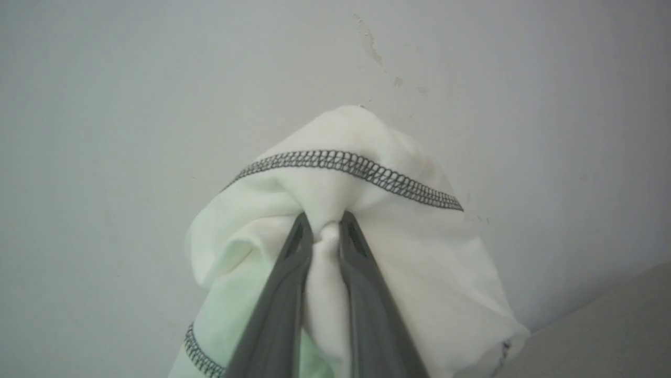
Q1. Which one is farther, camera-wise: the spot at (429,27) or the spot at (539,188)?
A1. The spot at (539,188)

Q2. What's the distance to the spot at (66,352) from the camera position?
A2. 41.6cm

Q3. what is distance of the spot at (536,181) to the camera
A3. 52.6cm

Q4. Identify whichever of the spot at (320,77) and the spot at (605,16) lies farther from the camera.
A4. The spot at (605,16)

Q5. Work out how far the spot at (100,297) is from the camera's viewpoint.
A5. 41.0cm

